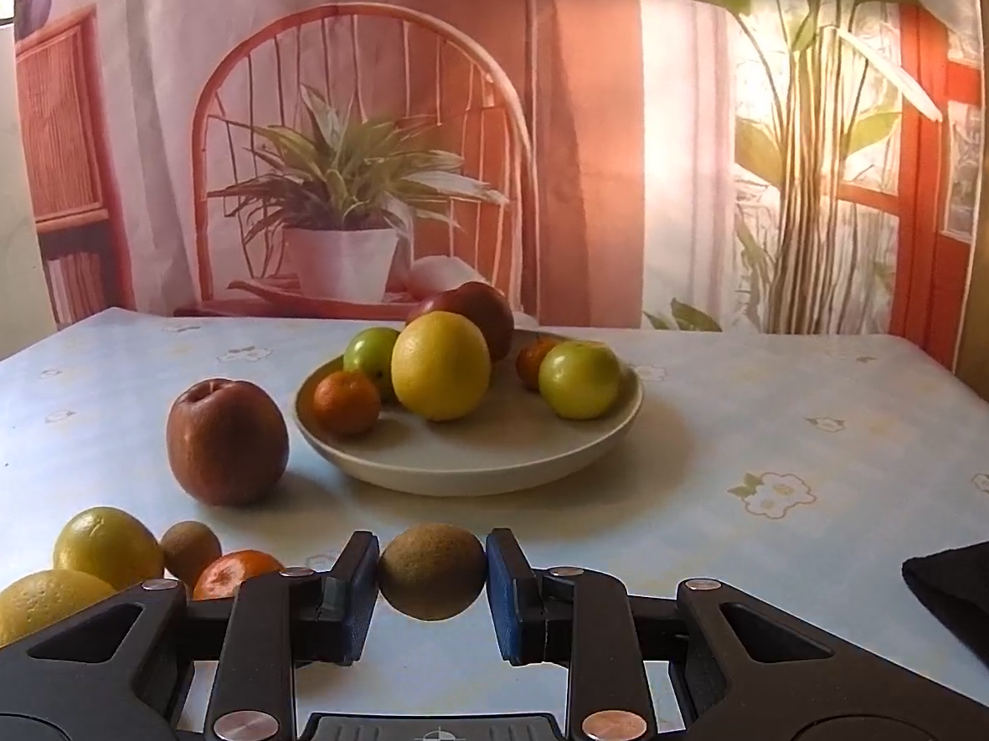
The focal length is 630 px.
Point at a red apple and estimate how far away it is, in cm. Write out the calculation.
Position in the image: (225, 429)
Endpoints: (227, 380), (227, 505)
Size in the image = 505 - 380 = 125 px
Actual size ≈ 6.0 cm
Distance = focal length * actual size / size in the image = 630 * 6.0 / 125 = 30.2 cm
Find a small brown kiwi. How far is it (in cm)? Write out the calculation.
Position in the image: (430, 573)
Endpoints: (432, 523), (432, 620)
Size in the image = 620 - 523 = 97 px
Actual size ≈ 2.1 cm
Distance = focal length * actual size / size in the image = 630 * 2.1 / 97 = 13.6 cm
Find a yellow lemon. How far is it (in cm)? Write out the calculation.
Position in the image: (440, 357)
Endpoints: (440, 311), (440, 420)
Size in the image = 420 - 311 = 109 px
Actual size ≈ 6.1 cm
Distance = focal length * actual size / size in the image = 630 * 6.1 / 109 = 35.3 cm
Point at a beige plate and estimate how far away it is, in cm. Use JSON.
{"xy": [509, 445], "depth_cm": 33.1}
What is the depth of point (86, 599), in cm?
16.7
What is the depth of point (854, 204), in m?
0.50
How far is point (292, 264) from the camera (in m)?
0.70
